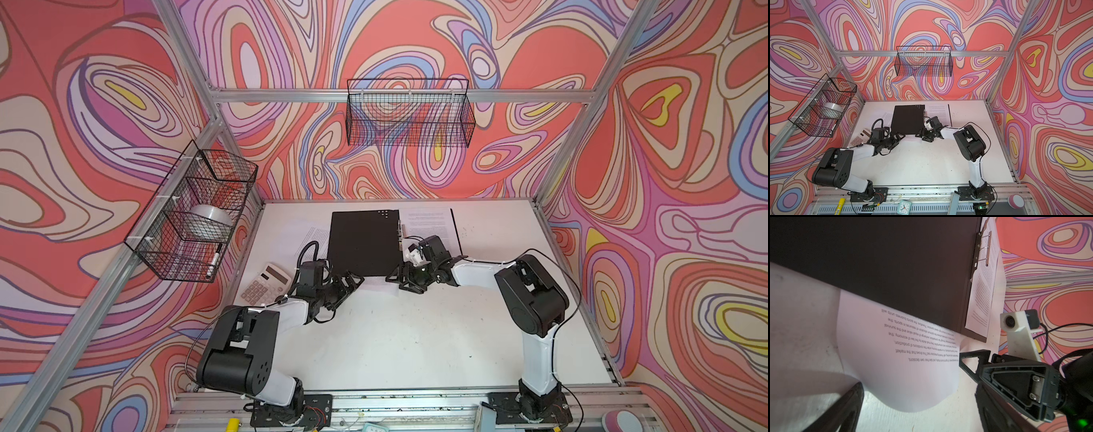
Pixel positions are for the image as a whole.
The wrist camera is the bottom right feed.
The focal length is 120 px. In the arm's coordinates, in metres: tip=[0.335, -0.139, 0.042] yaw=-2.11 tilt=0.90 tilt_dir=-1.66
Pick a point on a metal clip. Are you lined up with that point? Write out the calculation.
Metal clip: pixel (983, 246)
Where the gripper would land if lowered vertically: (888, 374)
Error right in the picture ≈ 0.231 m
Error up in the picture ≈ 0.174 m
Picture right, in the arm's axes = (cos(yaw), sin(yaw)) = (cos(-2.11), sin(-2.11)) = (-0.513, -0.858)
Picture up, in the arm's axes = (-sin(yaw), cos(yaw)) = (0.858, -0.513)
Move = error right · picture right + error up · picture up = 0.231 · (-0.513, -0.858) + 0.174 · (0.858, -0.513) = (0.031, -0.287) m
Target = tip + move = (0.335, -0.139) + (0.031, -0.287) = (0.366, -0.426) m
Distance to move = √(0.031² + (-0.287)²) = 0.289 m
Lined up (within 0.02 m)? 0.289 ≥ 0.02, so no
